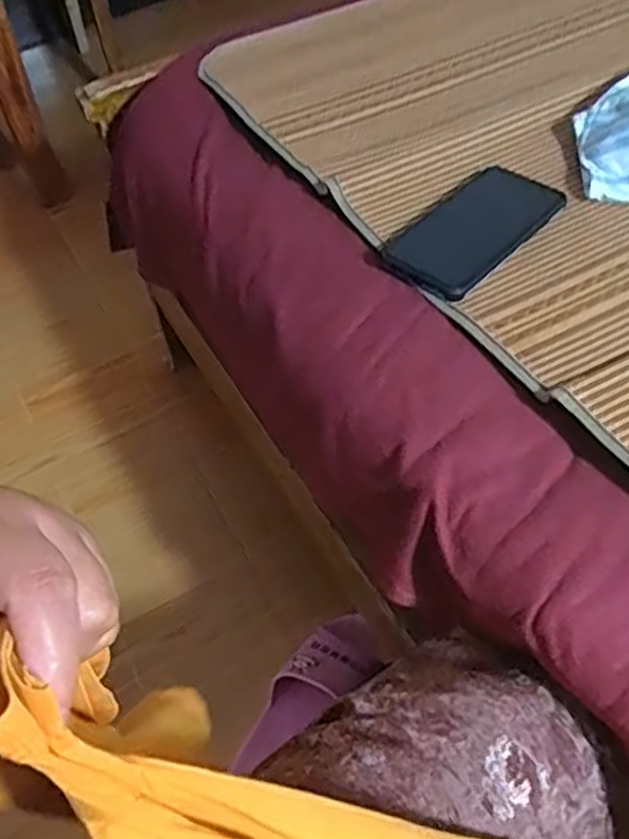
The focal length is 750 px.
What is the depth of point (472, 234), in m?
0.60
